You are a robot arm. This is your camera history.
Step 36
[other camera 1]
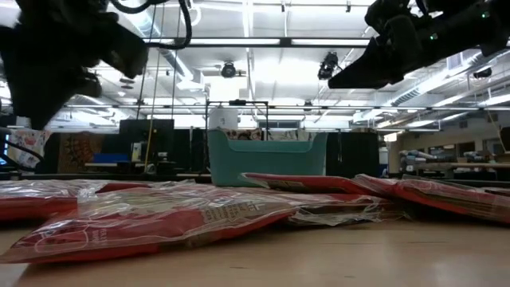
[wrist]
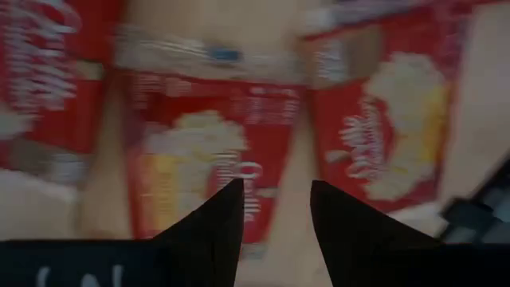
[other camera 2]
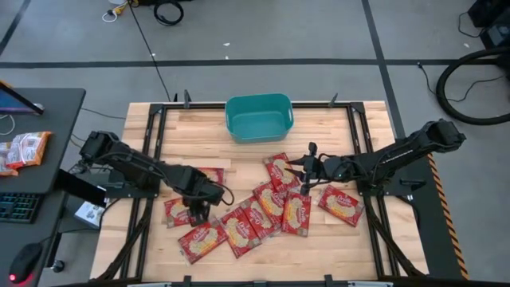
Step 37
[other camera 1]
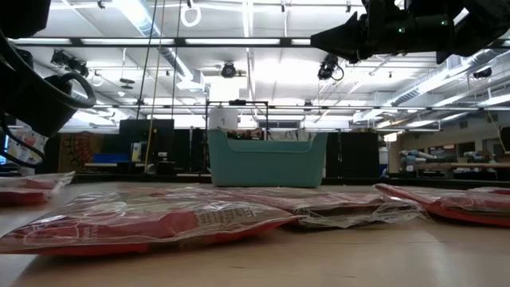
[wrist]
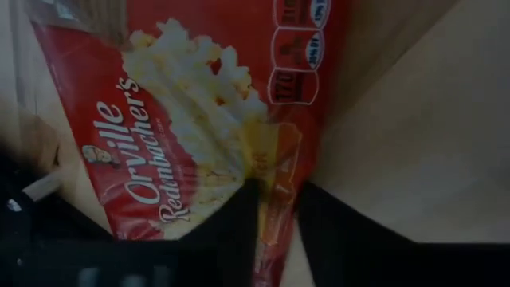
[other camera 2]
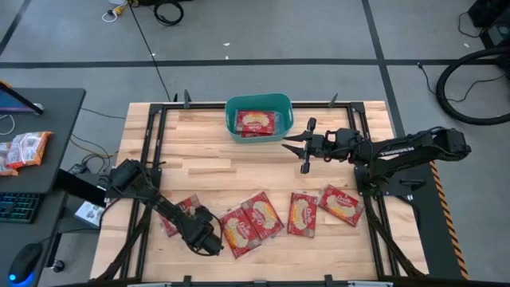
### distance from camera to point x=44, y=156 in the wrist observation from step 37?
~0.159 meters

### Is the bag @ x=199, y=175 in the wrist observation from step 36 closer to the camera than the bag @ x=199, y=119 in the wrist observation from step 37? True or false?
False

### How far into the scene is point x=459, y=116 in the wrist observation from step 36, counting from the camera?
~0.216 meters

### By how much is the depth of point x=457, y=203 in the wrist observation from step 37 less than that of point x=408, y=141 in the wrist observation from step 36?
0.108 meters

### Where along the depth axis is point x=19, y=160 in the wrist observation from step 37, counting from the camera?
~0.170 meters

